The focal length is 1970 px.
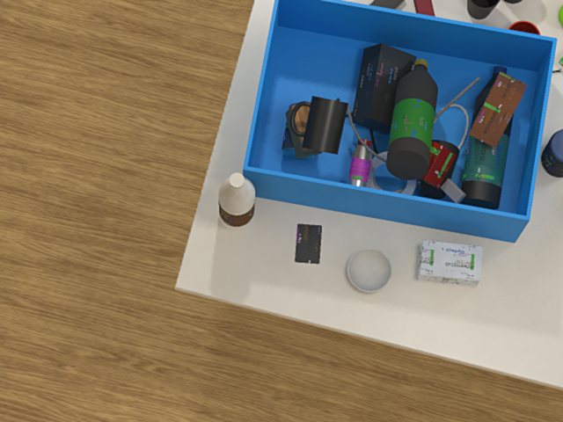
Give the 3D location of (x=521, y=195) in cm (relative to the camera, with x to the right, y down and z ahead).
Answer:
(51.5, -3.3, 423.7)

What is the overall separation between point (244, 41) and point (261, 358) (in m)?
1.076

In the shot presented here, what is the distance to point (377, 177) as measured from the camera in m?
4.294

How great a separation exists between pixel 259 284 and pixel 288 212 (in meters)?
0.172

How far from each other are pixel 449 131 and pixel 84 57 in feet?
4.427

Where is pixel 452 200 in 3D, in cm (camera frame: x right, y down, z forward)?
(37.2, -2.2, 428.6)

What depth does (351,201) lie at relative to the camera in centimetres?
417.0

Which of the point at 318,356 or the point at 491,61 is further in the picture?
the point at 318,356

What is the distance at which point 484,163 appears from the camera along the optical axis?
4.216 meters

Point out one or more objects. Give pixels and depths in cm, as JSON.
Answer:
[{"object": "card", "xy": [308, 243], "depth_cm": 425.9}, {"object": "box", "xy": [449, 263], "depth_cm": 419.3}]

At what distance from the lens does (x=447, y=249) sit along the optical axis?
4.200 meters

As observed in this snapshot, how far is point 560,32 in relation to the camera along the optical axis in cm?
438.4

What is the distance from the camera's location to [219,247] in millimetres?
4253

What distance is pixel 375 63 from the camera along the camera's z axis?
424.9cm

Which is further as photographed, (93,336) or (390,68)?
(93,336)

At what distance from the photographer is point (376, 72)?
4236 mm

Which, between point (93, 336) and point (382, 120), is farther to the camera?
point (93, 336)

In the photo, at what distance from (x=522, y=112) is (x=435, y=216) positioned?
1.153 feet
